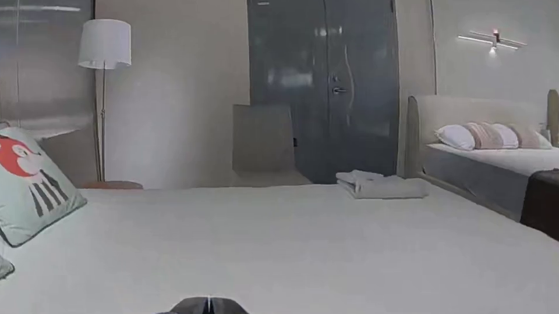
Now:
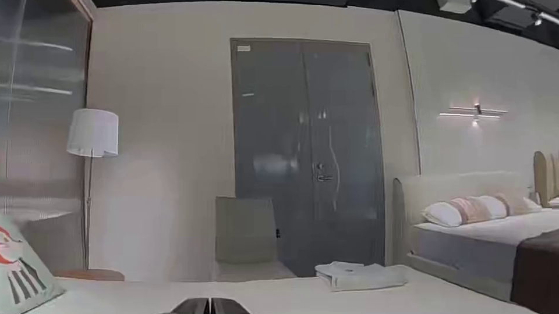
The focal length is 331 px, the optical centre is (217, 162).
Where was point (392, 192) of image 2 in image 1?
[406, 110]
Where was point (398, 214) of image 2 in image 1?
[412, 132]
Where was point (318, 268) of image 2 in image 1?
[339, 176]
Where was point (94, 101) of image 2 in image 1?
[103, 14]
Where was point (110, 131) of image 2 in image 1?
[122, 41]
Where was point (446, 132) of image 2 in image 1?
[463, 56]
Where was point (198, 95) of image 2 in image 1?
[212, 4]
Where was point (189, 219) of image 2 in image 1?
[204, 129]
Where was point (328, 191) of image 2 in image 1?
[343, 104]
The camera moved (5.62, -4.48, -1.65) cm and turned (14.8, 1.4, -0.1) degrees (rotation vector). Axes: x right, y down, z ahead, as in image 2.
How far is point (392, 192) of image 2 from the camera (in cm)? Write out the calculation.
In image 1: (406, 110)
Lens distortion: too large to triangulate
Depth ≈ 295.4 cm
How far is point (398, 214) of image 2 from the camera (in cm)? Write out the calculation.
In image 1: (412, 132)
Lens distortion: too large to triangulate
Depth ≈ 283.6 cm
